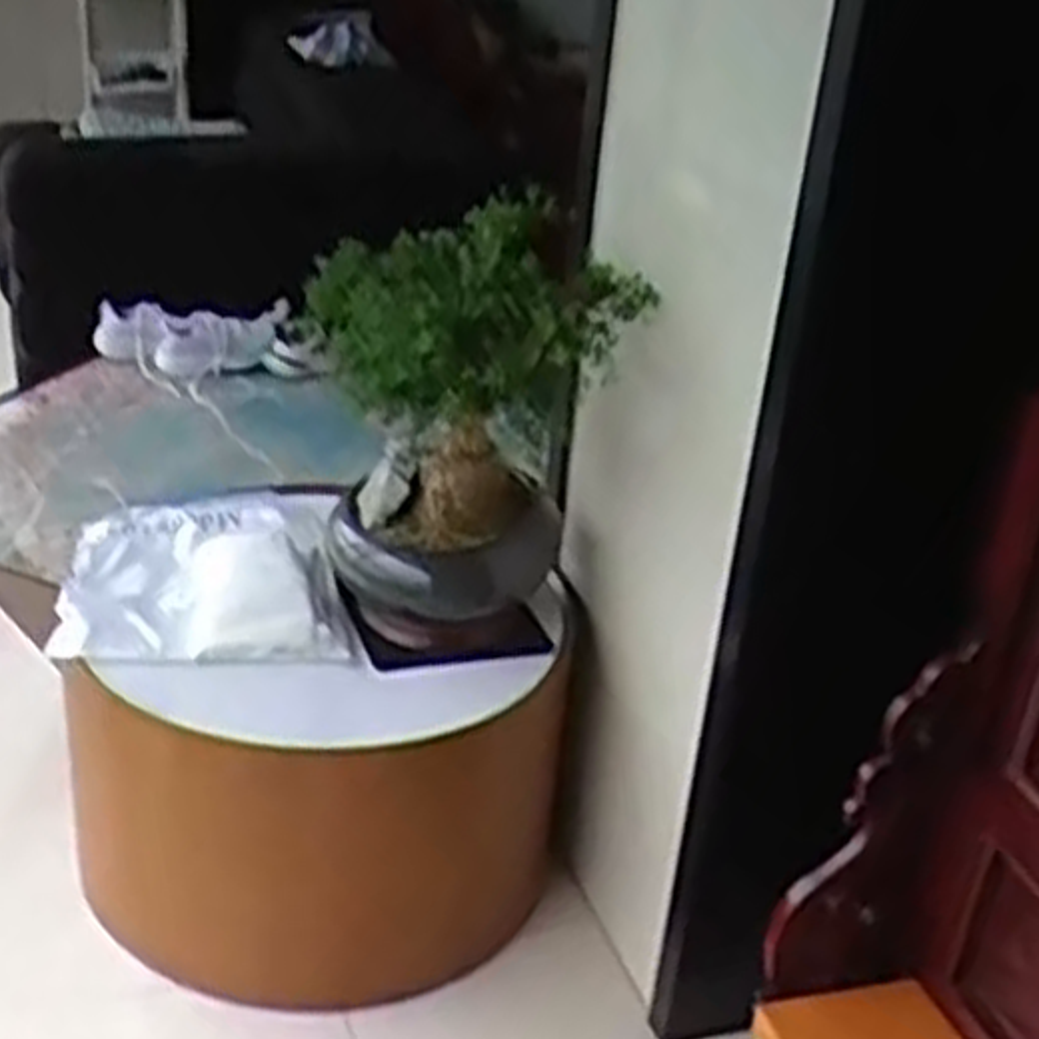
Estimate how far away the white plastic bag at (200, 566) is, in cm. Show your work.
Edge pixels: (47, 645), (351, 640)
True span ≈ 40.5 cm
Span in pixels = √((351 - 47)² + (645 - 640)²) = 304 px
Focal length ≈ 1480 px
Depth = focal length · true span / span in pixels = 1480 · 40.5 / 304 = 197.2 cm
